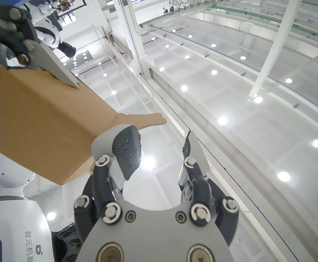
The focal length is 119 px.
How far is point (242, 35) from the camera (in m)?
4.405
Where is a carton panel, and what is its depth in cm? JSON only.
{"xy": [44, 119], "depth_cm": 8.2}
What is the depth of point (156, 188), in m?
4.206
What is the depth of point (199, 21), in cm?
561.3
